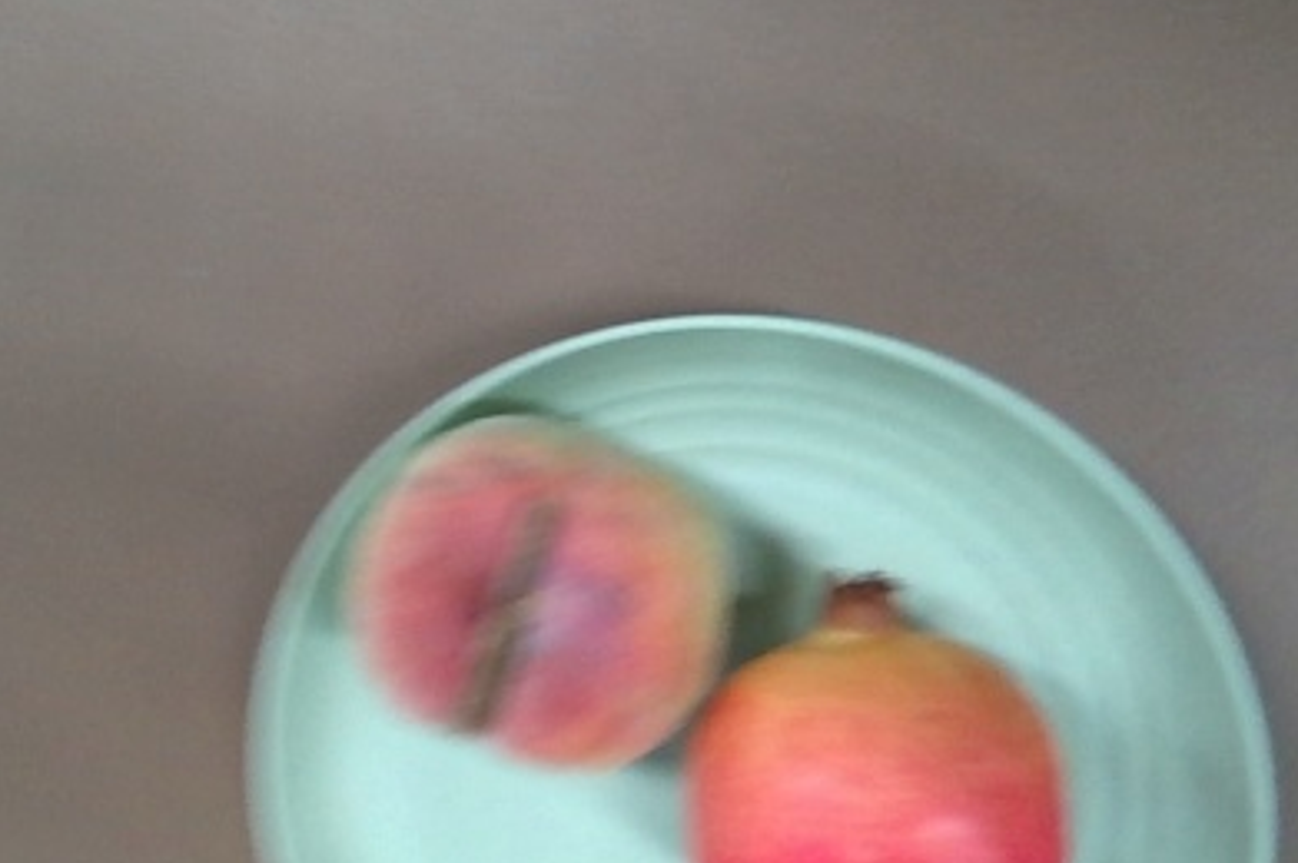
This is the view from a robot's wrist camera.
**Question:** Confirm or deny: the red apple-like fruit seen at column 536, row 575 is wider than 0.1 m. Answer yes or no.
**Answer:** no

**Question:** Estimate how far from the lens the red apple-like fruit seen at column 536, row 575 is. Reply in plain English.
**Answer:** Roughly 0.243 m.

